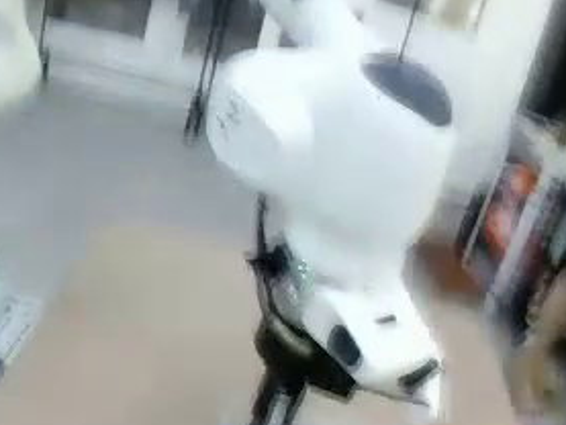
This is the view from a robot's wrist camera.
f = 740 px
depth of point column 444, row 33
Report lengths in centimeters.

391.5 cm

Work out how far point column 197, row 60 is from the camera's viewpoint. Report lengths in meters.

4.012 m

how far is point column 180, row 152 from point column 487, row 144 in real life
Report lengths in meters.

1.723 m

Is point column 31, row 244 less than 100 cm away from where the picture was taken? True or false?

false

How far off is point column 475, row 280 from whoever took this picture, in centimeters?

334.0 cm

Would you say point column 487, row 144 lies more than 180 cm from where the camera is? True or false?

true

